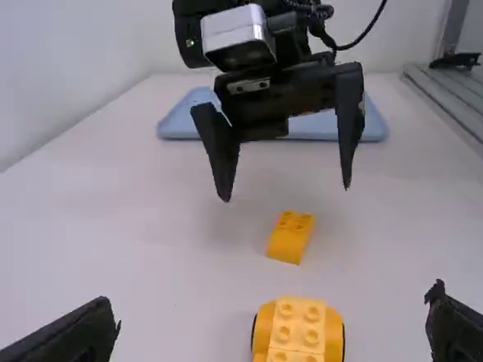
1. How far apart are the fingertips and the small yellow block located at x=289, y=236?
19 cm.
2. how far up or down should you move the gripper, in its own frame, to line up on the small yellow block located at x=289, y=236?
9 cm down.
